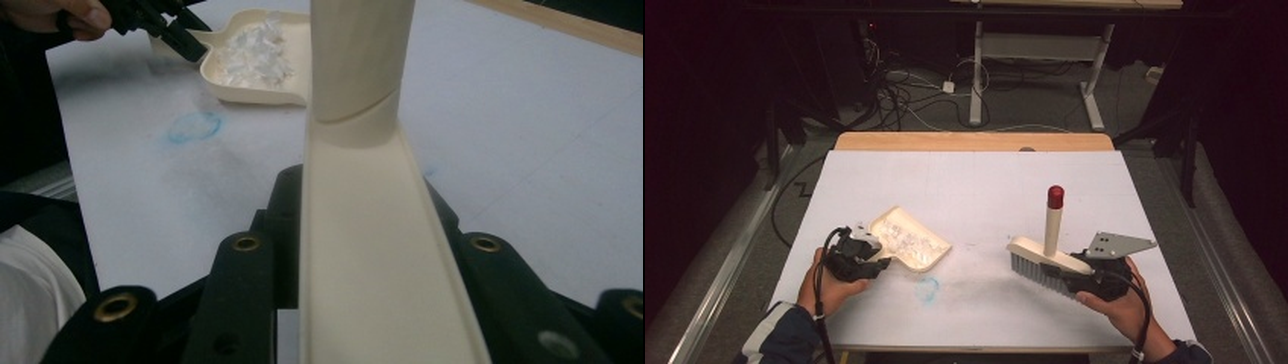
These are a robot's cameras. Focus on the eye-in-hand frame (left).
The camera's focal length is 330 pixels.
How much distance separates the camera from the surface at (161, 214), in centimetres? Digits only. -> 23.7
Give me the range from the camera to the dustpan located at (250, 84). I need it in centimetres. Digits only. -> 31.1
Where along the depth axis is the surface at (212, 94), counting from the camera, in centimetres? Digits only. -> 33.2
Depth of the surface at (443, 105) from the viewer, in centimetres? Digits only. -> 29.3
Distance from the surface at (443, 105) to the dustpan located at (250, 84), in centimetres? Digits only. -> 17.8
Check if the surface at (246, 71) is closer to camera than the surface at (435, 276). Reply YES or NO. -> NO
Has the surface at (508, 61) got more than 50 cm of space between it and the camera? Reply YES or NO. -> NO
How far into the scene is the surface at (392, 299), counting from the camera, in centimetres? Digits only. -> 6.5
